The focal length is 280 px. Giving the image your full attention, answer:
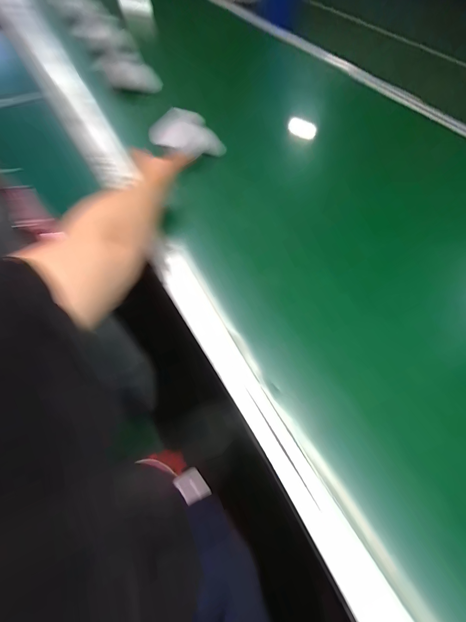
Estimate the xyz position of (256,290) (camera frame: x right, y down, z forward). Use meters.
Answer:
(0.054, -0.047, 0.642)

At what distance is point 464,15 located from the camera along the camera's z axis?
1.149 metres

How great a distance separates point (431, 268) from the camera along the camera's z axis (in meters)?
0.597

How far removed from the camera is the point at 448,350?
1.897ft

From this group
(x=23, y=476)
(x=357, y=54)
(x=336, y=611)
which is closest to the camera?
(x=336, y=611)

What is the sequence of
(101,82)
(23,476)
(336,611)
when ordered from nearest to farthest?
(336,611) → (23,476) → (101,82)

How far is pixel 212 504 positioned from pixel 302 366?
360mm

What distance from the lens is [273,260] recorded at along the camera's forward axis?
614mm

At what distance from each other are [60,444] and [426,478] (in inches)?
28.11

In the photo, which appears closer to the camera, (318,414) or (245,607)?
(245,607)

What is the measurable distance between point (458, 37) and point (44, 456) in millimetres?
2098

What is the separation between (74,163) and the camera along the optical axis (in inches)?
31.16

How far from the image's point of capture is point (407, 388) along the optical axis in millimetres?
596

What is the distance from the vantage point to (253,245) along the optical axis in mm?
578

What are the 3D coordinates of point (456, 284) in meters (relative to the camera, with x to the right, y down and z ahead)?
(0.470, -0.055, 0.582)

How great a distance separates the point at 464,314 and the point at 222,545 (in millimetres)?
670

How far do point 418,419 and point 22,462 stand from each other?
78.9cm

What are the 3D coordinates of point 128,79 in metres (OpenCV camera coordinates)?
(-0.300, -0.664, 0.792)

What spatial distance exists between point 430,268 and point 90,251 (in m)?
0.653

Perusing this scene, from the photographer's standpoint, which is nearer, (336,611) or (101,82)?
(336,611)

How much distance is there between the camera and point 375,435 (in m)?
0.582

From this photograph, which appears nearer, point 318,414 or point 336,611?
point 336,611

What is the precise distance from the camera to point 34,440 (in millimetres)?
549
